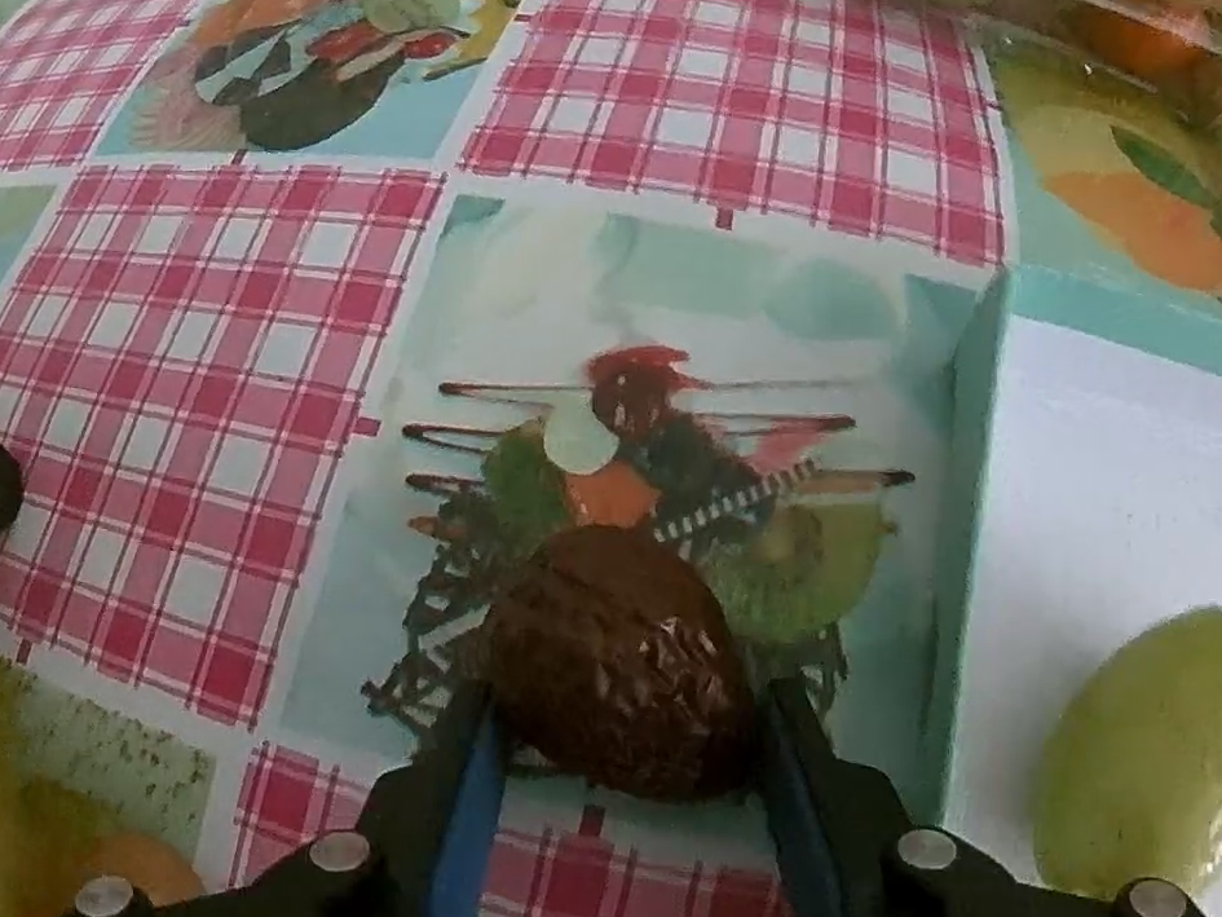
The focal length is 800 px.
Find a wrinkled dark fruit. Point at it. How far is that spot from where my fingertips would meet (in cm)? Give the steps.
Where the fingertips would meet: pixel (632, 718), depth ≈ 12.9 cm
Wrinkled dark fruit: pixel (612, 652), depth ≈ 10.0 cm
Ahead = object depth − fingertip depth = 10.0 − 12.9 = -2.9 cm
Right of the fingertips ≈ -0.3 cm
Down from the fingertips ≈ -1.7 cm
Straight-line distance = √(ahead² + right² + down²) = √((-2.9)² + (-0.3)² + (-1.7)²) = 3.4 cm
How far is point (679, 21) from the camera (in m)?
0.19
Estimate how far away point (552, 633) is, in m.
0.10
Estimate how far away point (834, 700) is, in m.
0.13
